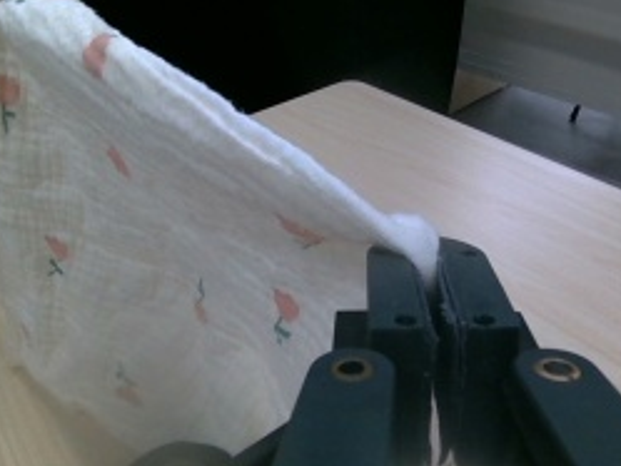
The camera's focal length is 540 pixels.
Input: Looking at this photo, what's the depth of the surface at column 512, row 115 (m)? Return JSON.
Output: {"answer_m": 2.081}
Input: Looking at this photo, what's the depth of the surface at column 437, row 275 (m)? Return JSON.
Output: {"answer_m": 0.102}
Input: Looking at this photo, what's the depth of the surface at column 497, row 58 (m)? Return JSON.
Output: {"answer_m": 1.713}
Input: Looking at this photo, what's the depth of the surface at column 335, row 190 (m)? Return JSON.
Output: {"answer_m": 0.127}
